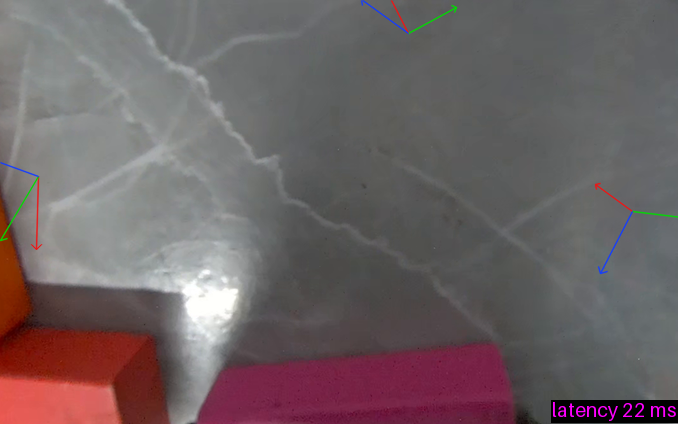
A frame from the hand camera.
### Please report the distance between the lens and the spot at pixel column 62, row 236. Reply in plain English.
89 mm.

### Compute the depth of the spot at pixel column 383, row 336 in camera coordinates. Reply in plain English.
Maybe 90 mm.

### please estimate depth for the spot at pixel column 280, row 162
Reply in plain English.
80 mm.

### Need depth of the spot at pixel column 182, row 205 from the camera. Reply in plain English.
Roughly 85 mm from the viewpoint.

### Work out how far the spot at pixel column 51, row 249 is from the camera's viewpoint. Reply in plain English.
Estimated at 90 mm.

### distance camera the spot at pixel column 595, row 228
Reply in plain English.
Depth: 78 mm.

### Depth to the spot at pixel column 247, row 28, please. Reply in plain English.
About 73 mm.

